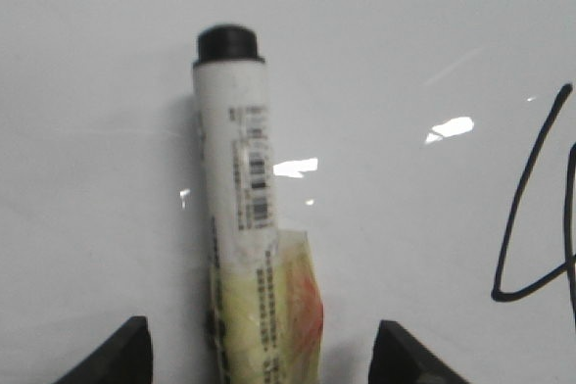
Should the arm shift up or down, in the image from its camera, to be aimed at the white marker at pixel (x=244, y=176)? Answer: Up.
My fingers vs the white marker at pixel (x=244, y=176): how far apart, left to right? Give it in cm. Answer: Left 0.4 cm.
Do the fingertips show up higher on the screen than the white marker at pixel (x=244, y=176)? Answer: No.
